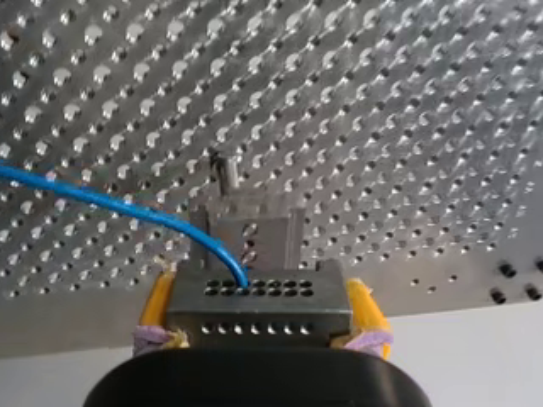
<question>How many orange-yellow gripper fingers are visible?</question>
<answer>Two fingers</answer>
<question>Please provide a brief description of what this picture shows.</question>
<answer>A blue cable runs to a grey block with rows of holes, which sits between the orange-yellow fingers of a gripper in front of a metal plate covered in small holes.</answer>
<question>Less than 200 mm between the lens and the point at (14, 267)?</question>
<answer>no</answer>
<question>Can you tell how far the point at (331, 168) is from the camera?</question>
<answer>Estimated at 319 mm.</answer>
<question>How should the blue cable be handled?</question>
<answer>It should be held gently and not bent sharply or tugged.</answer>
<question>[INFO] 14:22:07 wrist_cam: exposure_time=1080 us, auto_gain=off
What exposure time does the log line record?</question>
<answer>The log line records an exposure time of 1080 us.</answer>
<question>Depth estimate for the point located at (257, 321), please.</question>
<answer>115 mm or so.</answer>
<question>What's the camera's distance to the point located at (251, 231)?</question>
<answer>191 mm or so.</answer>
